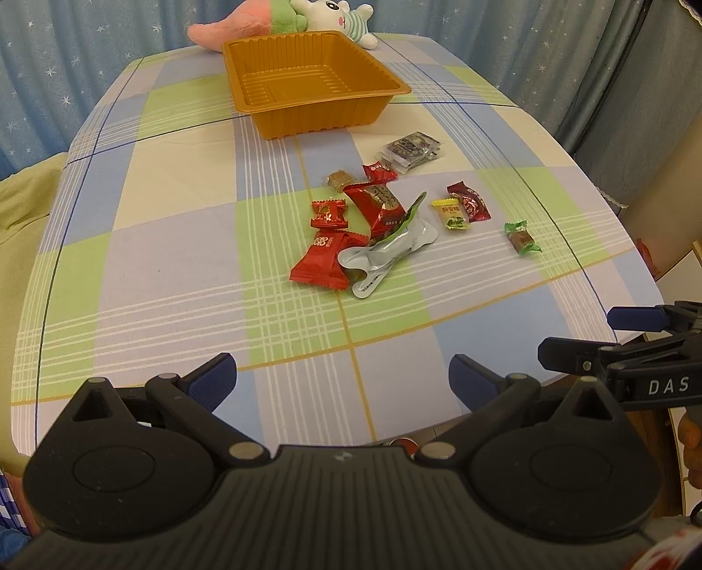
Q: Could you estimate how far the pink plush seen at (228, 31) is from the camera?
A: 460 millimeters
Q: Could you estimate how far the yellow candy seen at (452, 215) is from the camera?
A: 320 millimeters
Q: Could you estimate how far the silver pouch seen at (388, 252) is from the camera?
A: 278 millimeters
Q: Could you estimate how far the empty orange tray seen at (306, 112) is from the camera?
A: 347 millimeters
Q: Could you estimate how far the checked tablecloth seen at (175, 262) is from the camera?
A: 278 millimeters
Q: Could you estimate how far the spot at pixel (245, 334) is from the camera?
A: 250 millimeters
